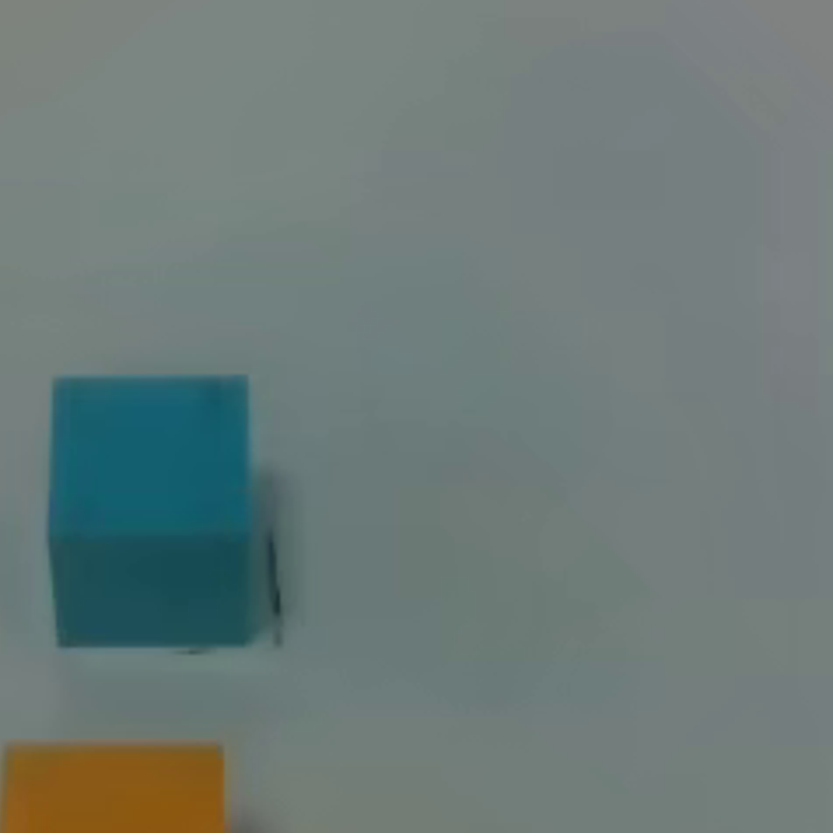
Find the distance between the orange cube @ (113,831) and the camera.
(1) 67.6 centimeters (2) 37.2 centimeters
(2) 37.2 centimeters
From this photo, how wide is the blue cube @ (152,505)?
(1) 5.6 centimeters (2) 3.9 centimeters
(2) 3.9 centimeters
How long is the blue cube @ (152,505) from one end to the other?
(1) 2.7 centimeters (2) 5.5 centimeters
(2) 5.5 centimeters
